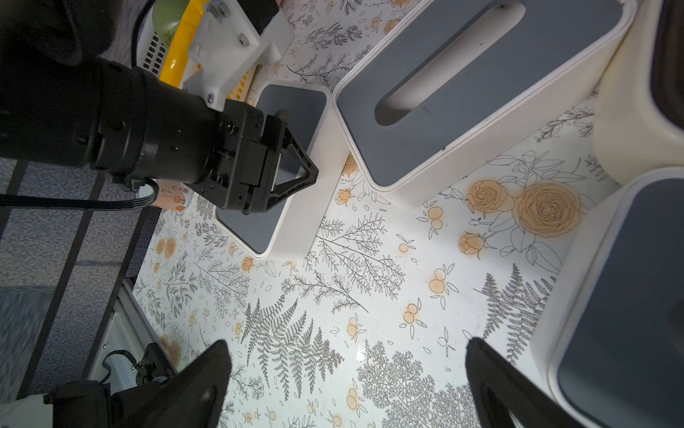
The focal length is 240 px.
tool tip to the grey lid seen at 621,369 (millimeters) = 127
